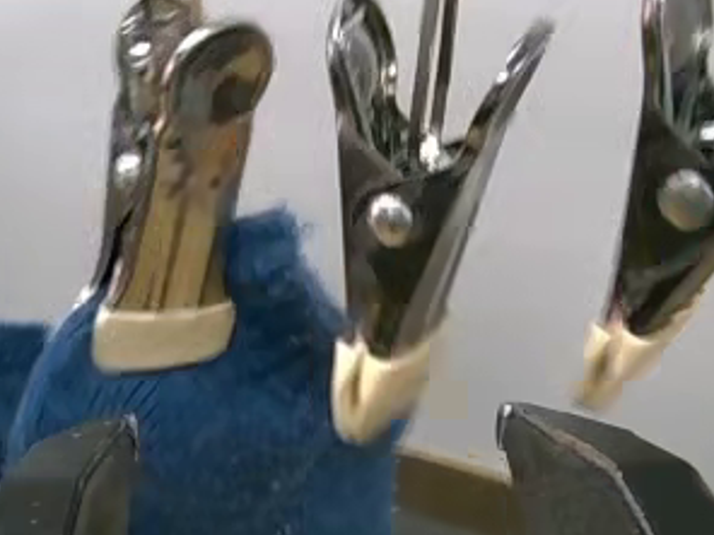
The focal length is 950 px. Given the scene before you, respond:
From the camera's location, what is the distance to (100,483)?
0.082 m

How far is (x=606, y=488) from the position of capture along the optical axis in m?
0.081

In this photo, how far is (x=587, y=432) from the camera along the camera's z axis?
0.090 m

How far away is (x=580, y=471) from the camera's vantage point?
3.41 inches

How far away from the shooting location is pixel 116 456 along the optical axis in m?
0.089

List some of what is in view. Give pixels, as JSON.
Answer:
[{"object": "empty clip", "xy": [420, 222]}]
